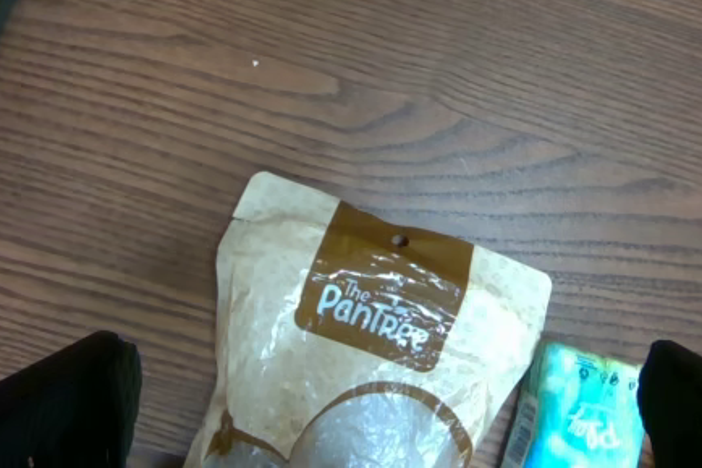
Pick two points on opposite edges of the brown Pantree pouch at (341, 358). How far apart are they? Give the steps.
Real size ≈ 13.2 cm
Opposite edges: (217, 316), (495, 412)
Size in the image = √((495 − 217)² + (412 − 316)²) = 294 px
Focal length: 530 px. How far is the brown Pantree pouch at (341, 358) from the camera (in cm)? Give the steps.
Depth = focal length × real size / size in the image = 530 × 13.2 / 294 = 23.8 cm
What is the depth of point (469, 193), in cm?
27.0
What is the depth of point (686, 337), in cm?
26.9
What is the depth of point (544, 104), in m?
0.282
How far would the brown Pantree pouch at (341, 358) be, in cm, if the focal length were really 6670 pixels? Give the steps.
Depth = focal length × real size / size in the image = 6670 × 13.2 / 294 = 299.5 cm
